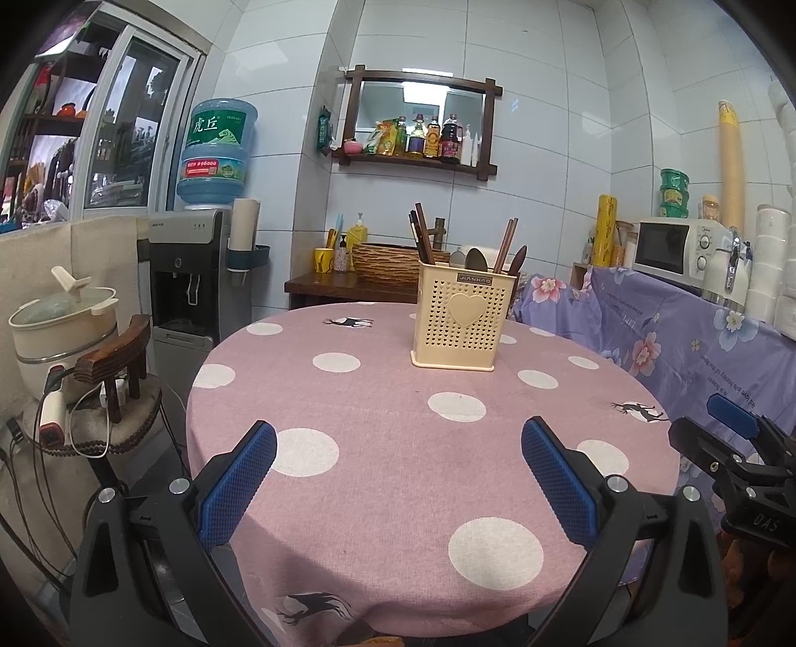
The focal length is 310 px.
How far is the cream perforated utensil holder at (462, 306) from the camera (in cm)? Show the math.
True span ≈ 15.3 cm
Edges: (458, 369), (467, 269)
Apparent span = √((467 − 458)² + (369 − 269)²) = 100 px
Distance = focal length × true span ÷ apparent span = 310 × 15.3 ÷ 100 = 47.4 cm
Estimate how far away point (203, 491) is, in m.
0.062
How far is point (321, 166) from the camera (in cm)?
116.6
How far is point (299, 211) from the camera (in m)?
1.048
